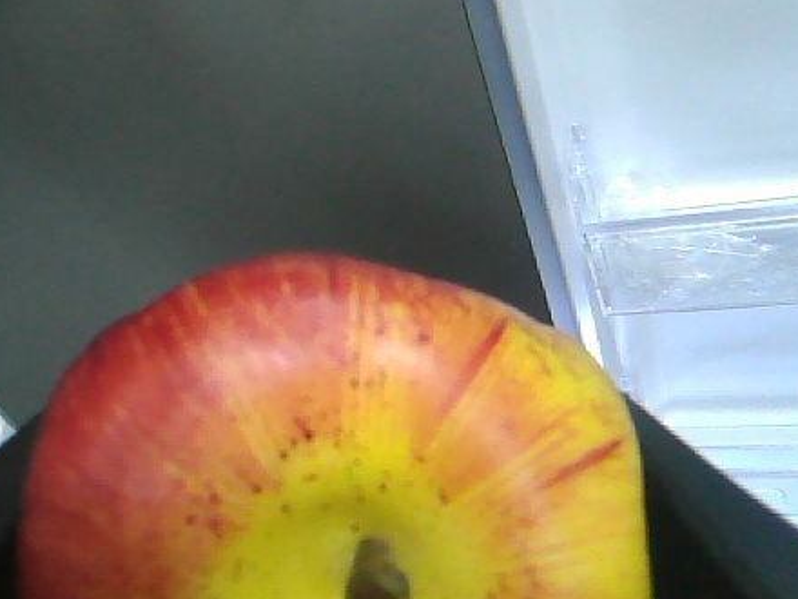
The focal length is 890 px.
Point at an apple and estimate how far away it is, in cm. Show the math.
Pixel: (325, 472)
Endpoints: (29, 472), (639, 472)
Size in the image = 639 - 29 = 610 px
True size: about 5.7 cm
Distance = focal length * true size / size in the image = 890 * 5.7 / 610 = 8.3 cm
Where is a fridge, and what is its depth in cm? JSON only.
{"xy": [700, 0], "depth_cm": 43.7}
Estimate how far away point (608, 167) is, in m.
0.509
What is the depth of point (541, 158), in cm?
48.8
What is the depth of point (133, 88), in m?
2.235
